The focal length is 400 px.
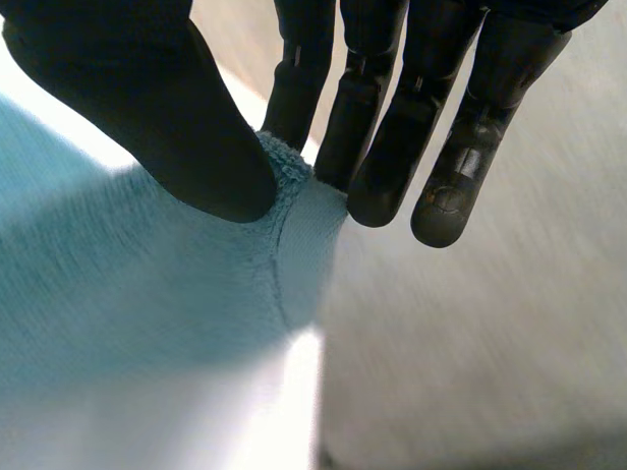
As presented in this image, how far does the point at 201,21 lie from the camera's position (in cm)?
54.4

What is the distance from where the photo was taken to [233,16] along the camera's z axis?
538 millimetres

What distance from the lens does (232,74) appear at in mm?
576

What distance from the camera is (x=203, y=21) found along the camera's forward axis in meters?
0.544
